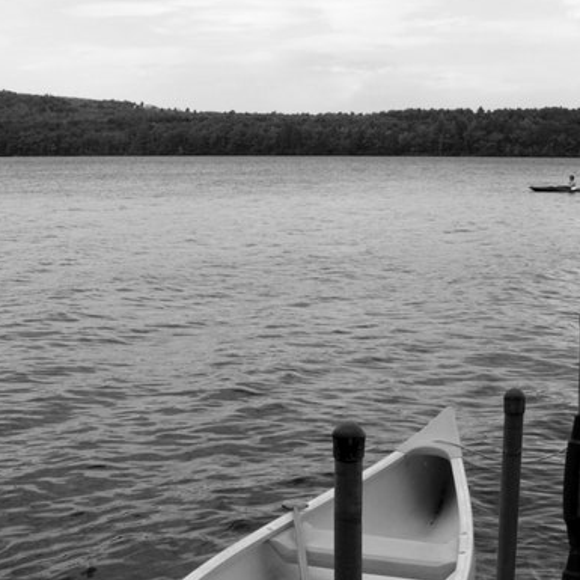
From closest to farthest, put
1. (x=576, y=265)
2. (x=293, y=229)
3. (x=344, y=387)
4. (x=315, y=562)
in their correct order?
(x=315, y=562), (x=344, y=387), (x=576, y=265), (x=293, y=229)

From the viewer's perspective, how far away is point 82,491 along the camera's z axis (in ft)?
44.2

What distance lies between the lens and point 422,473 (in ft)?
36.1

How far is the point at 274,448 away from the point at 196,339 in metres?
8.60

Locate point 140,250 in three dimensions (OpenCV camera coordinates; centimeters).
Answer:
(-568, -149, 4401)

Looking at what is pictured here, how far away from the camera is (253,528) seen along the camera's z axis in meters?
12.6

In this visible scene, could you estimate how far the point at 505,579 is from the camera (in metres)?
6.47

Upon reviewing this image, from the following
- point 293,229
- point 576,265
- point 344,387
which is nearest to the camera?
point 344,387

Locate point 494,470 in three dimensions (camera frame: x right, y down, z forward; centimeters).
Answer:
(262, 232, 1498)

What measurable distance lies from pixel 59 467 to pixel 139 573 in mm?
3593

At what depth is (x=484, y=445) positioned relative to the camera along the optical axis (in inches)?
643

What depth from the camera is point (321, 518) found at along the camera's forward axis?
9.67 metres

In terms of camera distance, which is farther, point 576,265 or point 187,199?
point 187,199

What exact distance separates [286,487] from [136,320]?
13429 millimetres

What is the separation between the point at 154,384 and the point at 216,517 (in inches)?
274

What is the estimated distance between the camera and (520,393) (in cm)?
668

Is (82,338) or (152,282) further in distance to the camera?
(152,282)

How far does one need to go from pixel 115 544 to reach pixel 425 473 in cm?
333

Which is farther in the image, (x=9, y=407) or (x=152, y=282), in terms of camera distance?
(x=152, y=282)

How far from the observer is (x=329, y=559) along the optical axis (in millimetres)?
9141

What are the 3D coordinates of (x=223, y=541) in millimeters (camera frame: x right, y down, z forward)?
(-696, 2671, 12117)

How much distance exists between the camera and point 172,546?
11.9m

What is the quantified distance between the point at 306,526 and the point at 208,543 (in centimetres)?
304
